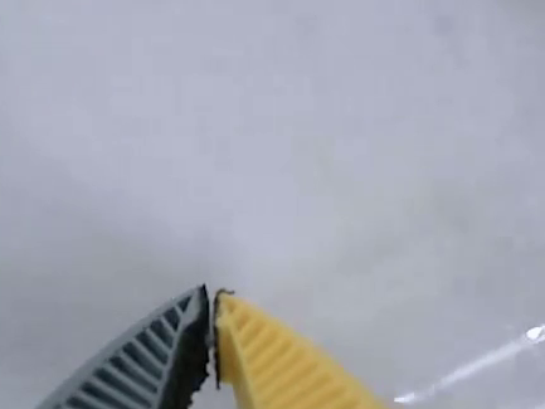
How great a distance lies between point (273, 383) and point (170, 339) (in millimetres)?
22

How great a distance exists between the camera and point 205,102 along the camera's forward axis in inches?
5.35

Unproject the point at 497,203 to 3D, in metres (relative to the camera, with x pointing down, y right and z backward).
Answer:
(0.000, 0.054, -0.139)

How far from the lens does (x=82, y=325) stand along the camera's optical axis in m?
0.154

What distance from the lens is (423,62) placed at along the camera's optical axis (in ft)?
0.430

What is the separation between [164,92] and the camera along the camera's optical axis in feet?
0.445

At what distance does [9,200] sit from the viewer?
146mm

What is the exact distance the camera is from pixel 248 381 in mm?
104

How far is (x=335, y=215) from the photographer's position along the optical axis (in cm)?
14.2

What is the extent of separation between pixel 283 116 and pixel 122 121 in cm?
3.9

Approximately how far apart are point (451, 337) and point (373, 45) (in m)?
0.077

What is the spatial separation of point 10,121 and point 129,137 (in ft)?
0.098

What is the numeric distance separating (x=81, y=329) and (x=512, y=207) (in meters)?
0.117

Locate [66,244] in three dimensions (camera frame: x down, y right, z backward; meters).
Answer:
(0.011, -0.054, -0.148)

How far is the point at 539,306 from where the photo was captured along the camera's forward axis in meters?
0.145

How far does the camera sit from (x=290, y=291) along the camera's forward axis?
14.8 centimetres

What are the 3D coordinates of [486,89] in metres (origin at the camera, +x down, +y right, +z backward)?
(-0.026, 0.049, -0.132)

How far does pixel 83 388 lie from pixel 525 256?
0.349 feet
